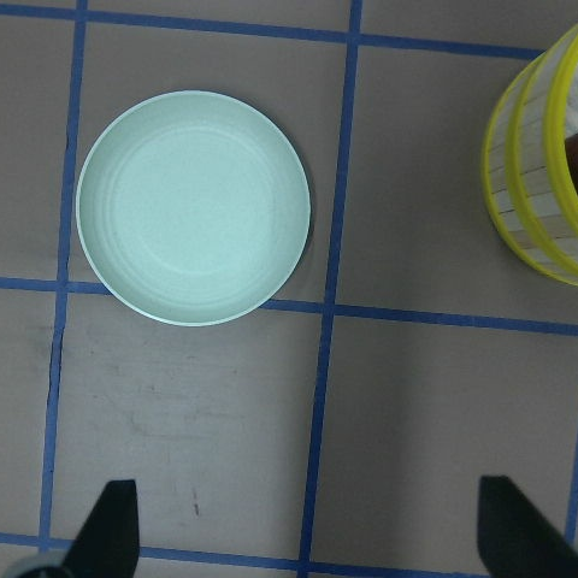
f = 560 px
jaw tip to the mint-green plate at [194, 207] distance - 36.8 cm
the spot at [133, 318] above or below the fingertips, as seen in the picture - above
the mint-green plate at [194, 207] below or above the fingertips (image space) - above
